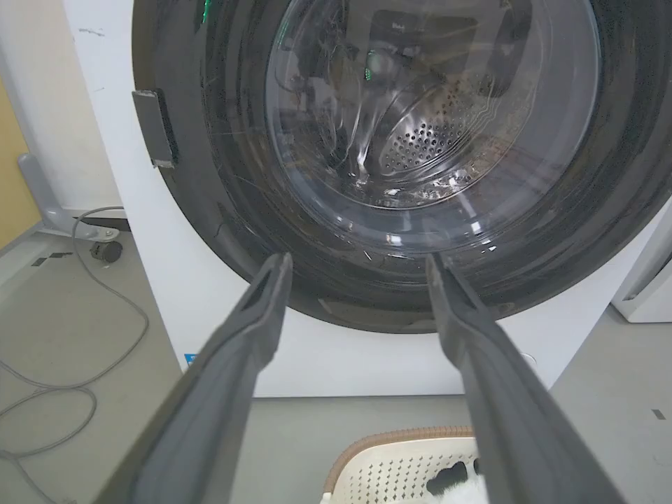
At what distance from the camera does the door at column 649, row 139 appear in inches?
10.8

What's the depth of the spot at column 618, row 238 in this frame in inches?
12.9

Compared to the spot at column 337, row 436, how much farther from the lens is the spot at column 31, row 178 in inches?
12.2

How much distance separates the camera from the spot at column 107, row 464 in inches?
20.5

